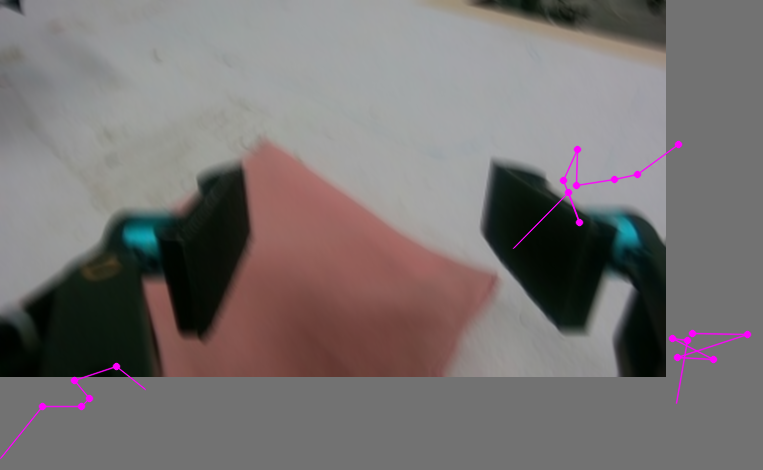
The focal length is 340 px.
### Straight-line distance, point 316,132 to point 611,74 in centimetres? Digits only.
23.9

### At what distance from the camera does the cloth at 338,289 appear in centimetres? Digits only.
16.2

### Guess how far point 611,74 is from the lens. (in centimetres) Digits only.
26.8

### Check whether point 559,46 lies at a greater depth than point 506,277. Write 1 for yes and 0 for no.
1

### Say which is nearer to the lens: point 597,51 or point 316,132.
point 316,132

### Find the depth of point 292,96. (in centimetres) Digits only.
27.1

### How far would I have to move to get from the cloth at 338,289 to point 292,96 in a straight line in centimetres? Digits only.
16.7

